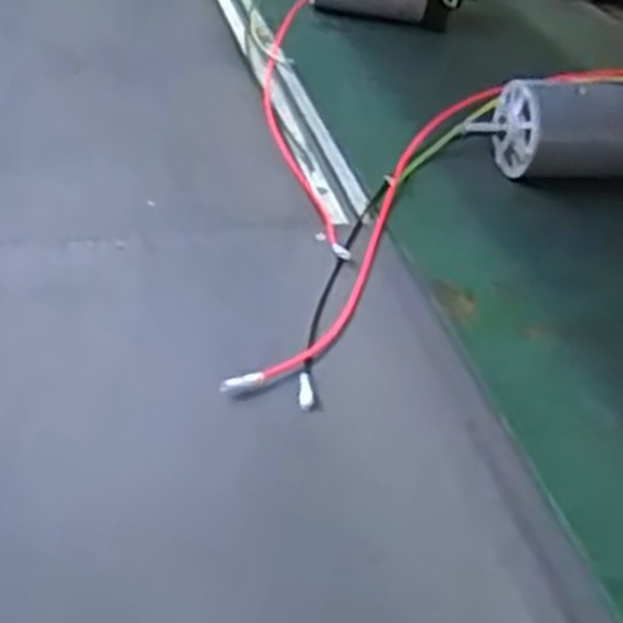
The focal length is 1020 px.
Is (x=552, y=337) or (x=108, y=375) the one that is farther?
(x=552, y=337)

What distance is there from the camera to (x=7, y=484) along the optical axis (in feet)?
1.699

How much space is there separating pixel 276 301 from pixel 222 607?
23.3 centimetres

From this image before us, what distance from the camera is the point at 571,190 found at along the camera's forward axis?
0.855m

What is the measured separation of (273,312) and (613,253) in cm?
29.0

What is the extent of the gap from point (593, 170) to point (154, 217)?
1.238 ft

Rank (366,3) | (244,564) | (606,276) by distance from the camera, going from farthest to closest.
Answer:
(366,3) > (606,276) > (244,564)

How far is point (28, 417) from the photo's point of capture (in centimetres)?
55.9

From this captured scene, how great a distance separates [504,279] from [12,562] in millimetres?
404

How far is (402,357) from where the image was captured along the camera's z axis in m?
0.620

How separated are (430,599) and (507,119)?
0.466 meters

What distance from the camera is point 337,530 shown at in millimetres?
509

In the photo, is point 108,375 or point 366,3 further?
point 366,3

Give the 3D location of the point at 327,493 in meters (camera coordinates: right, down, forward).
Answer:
(0.008, 0.091, 0.529)

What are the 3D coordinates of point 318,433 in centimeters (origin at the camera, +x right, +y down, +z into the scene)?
(0.3, 6.6, 56.5)

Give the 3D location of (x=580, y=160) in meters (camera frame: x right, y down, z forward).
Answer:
(0.225, -0.128, 0.864)

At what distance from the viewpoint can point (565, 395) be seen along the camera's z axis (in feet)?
2.071

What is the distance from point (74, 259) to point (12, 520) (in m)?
0.228

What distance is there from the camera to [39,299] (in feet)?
2.126

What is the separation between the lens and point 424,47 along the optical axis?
1.143 m

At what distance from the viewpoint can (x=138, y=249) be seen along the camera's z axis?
702mm

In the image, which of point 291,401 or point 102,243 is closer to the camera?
point 291,401

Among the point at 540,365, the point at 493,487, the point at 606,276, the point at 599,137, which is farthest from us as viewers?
the point at 599,137
